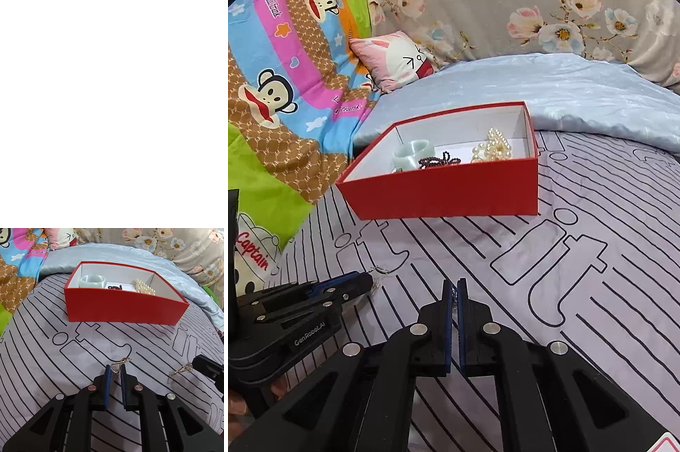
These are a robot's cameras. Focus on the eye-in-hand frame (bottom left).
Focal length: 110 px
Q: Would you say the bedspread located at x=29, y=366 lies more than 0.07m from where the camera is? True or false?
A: True
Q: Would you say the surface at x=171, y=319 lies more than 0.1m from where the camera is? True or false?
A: True
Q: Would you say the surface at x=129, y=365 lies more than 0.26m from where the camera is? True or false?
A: False
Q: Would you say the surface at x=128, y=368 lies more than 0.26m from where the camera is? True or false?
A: False
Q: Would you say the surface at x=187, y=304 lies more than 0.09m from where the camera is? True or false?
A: True
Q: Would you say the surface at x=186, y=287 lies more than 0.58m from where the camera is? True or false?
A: False
